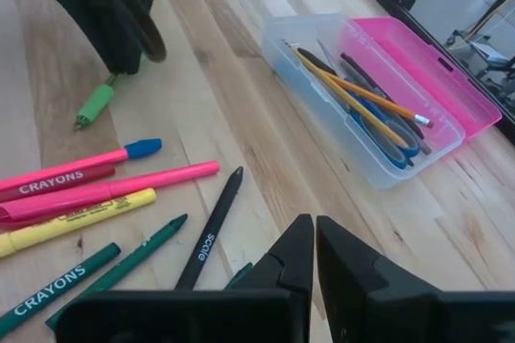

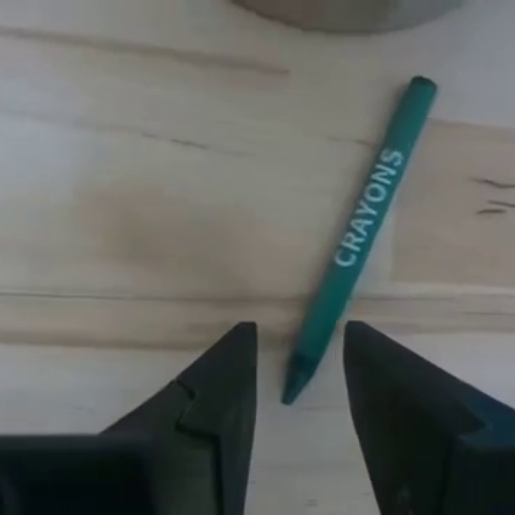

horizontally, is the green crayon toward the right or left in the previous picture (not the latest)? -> left
